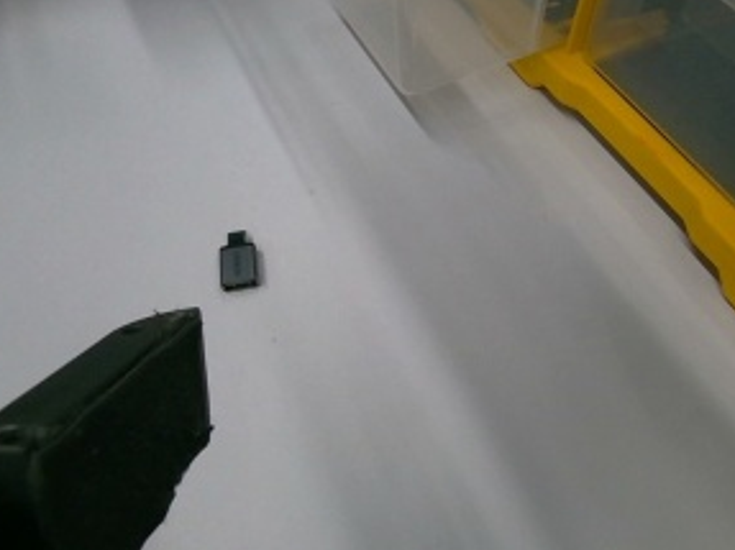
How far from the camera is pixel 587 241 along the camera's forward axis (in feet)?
0.762

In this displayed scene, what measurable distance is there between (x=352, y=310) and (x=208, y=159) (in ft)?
0.350

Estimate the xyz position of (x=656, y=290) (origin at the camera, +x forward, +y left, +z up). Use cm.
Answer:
(21.8, -11.9, -0.6)

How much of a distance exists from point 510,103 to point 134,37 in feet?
0.686

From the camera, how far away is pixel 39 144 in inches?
11.02

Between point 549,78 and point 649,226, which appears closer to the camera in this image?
point 649,226

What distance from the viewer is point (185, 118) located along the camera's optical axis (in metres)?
0.284

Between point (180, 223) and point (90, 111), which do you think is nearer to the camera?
point (180, 223)

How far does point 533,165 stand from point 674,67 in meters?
0.070

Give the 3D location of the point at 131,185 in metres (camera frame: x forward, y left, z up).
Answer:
(0.263, 0.105, 0.040)

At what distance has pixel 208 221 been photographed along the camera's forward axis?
9.84 inches

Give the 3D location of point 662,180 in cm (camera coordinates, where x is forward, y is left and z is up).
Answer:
(22.8, -12.6, 4.1)

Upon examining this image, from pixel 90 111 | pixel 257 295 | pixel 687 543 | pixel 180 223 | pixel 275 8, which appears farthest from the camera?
pixel 275 8

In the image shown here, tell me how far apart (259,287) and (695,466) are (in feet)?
0.572

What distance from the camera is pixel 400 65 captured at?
241 millimetres

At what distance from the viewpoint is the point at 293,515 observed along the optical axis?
18.3cm

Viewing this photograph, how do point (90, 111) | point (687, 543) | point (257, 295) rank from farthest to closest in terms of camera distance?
point (90, 111) → point (257, 295) → point (687, 543)

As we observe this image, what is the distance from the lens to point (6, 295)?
23.6 centimetres

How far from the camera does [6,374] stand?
217 mm

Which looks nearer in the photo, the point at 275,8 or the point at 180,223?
the point at 180,223

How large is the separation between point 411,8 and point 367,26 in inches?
2.17

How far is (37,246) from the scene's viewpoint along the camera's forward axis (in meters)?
0.247

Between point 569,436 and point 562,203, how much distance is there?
106mm
